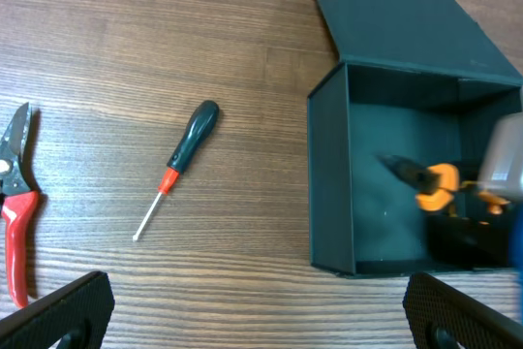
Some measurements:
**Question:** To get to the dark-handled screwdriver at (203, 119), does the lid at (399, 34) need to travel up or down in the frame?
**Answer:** down

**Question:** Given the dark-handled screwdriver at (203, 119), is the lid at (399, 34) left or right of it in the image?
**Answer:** right

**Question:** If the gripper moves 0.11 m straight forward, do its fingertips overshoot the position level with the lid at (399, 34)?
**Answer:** no

